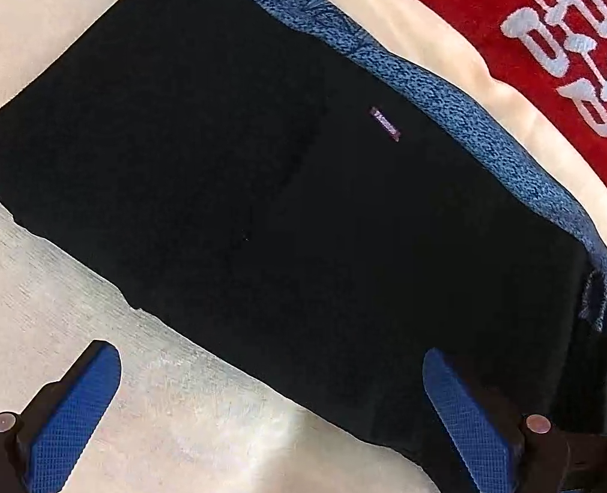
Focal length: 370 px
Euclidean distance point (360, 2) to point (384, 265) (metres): 0.19
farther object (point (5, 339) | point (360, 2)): point (360, 2)
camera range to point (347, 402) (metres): 0.16
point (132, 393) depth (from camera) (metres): 0.15
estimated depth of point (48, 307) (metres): 0.14
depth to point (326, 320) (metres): 0.16
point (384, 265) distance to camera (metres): 0.17
